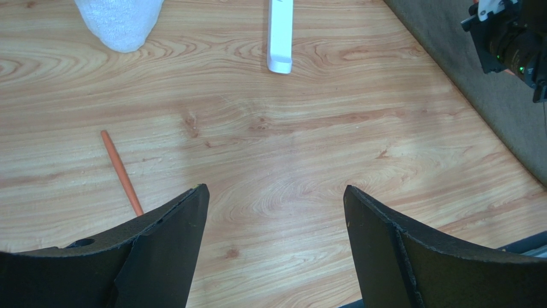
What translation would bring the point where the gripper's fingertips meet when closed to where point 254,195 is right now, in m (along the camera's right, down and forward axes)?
(-0.030, 0.032, 0.216)

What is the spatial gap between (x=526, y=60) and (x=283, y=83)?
0.272 meters

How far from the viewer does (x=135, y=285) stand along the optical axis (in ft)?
0.241

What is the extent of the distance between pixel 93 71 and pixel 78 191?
0.449 feet

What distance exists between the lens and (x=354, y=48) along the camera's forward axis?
0.418 metres

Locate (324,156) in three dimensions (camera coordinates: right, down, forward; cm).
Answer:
(6.8, 0.0, 39.7)

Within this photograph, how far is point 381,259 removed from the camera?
0.313 feet

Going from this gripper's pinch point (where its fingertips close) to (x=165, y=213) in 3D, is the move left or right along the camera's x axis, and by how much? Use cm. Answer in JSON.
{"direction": "left", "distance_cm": 4.0}

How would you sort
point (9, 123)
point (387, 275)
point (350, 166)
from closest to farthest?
1. point (387, 275)
2. point (9, 123)
3. point (350, 166)

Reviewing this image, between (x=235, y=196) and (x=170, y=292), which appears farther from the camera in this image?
(x=235, y=196)

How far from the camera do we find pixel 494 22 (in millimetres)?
351

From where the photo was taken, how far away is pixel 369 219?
0.359ft

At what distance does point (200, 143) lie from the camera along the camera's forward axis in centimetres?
34.7

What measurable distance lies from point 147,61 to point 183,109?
0.070m

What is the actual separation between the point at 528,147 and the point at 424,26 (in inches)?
12.23

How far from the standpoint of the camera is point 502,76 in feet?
1.661

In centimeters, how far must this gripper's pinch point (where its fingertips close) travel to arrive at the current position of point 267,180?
22.2

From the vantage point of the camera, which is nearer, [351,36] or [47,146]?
[47,146]

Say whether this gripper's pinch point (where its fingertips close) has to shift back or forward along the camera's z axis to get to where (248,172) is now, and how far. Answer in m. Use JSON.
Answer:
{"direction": "forward", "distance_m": 0.214}

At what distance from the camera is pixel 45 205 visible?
0.974ft

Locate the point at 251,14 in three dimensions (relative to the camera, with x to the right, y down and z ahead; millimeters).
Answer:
(-35, -191, 372)

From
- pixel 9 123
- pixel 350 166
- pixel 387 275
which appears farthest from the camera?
pixel 350 166

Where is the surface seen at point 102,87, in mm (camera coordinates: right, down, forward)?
(-202, -80, 317)

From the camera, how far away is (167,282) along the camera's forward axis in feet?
0.312

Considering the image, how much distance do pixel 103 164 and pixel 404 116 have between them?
16.77 inches

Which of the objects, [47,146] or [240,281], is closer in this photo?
[47,146]

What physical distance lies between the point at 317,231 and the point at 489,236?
1.097 feet
